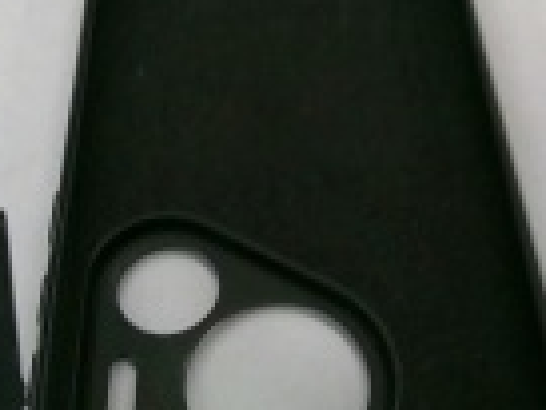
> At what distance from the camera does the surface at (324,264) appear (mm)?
Roughly 151 millimeters
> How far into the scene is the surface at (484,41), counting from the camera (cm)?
Roughly 17.8 centimeters
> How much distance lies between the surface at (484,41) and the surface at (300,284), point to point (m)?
Roughly 0.068 meters
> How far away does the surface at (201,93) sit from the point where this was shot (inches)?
Roughly 6.8 inches
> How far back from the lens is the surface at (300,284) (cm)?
Roughly 14.9 centimeters
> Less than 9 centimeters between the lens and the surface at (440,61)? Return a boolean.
False
